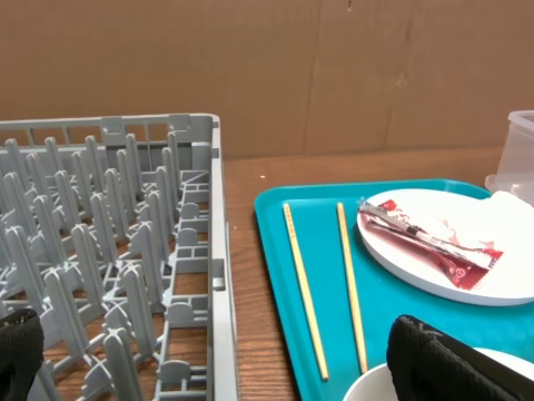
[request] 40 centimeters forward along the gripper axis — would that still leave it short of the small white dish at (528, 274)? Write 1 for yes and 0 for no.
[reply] 0
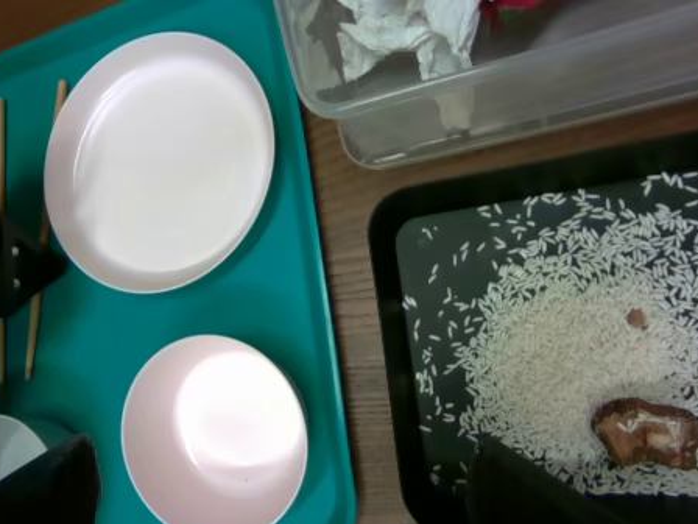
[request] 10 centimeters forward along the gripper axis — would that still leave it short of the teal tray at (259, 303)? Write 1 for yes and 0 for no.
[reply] 1
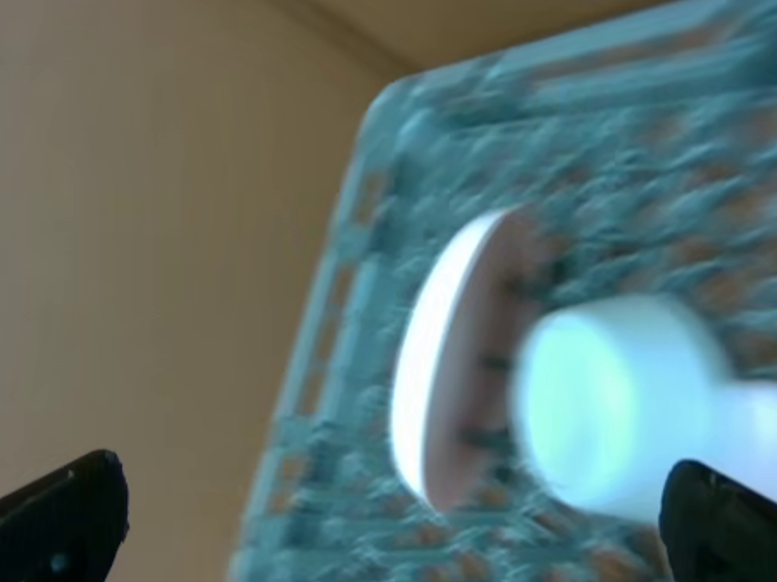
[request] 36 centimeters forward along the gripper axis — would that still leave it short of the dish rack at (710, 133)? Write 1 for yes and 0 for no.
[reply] 0
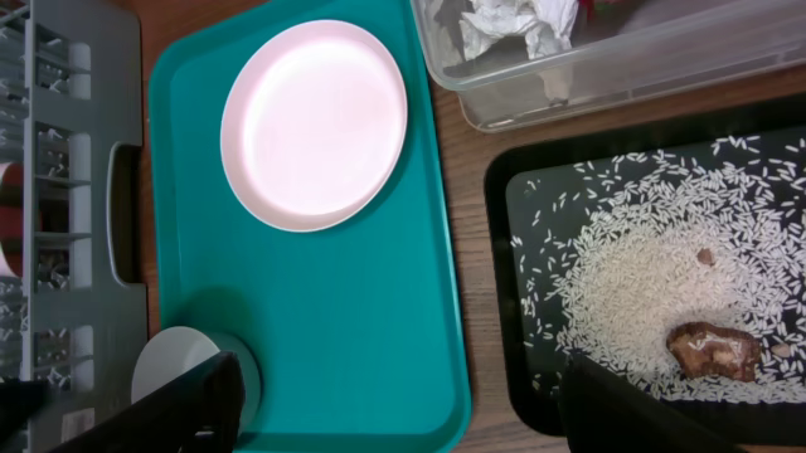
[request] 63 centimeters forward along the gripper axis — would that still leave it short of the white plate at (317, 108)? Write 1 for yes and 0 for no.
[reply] 0
